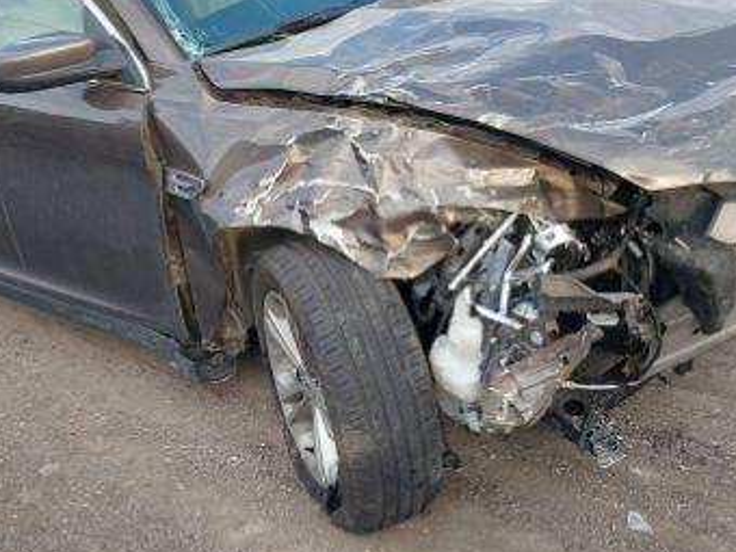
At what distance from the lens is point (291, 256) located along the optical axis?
2.87m

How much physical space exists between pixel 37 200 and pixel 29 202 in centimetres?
6

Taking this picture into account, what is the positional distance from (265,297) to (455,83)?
770mm

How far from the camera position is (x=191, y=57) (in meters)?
3.20

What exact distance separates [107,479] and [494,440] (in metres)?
1.21

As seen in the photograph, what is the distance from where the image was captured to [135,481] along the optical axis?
3.52 m

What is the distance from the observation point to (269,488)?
11.2 ft

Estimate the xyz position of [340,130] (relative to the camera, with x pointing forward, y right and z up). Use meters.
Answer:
(2.78, -0.07, 0.35)

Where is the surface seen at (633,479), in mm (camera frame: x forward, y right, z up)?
(3258, 728, -561)

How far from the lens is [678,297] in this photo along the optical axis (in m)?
2.81

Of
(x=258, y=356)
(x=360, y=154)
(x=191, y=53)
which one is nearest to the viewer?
(x=360, y=154)

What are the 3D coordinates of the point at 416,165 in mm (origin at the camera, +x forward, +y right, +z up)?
(2670, 112, 257)

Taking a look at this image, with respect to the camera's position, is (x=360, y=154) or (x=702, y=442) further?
(x=702, y=442)

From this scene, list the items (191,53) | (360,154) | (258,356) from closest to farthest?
(360,154), (191,53), (258,356)

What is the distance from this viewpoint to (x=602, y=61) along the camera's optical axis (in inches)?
113

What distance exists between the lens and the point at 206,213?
9.87 feet

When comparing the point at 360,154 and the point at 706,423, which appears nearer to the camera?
the point at 360,154

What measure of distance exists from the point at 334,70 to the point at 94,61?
2.48ft

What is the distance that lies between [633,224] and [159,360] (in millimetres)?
2059

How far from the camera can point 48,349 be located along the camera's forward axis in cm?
442

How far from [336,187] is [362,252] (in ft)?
0.55

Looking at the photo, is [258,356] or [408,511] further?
[258,356]

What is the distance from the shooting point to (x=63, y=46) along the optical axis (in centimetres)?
313
